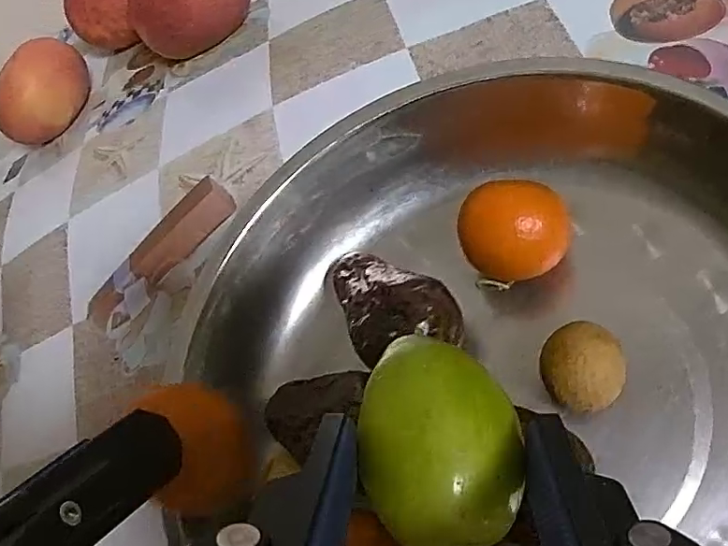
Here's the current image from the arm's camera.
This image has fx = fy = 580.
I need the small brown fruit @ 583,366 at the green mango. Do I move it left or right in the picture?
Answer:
left
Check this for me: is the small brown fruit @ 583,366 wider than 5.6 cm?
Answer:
No
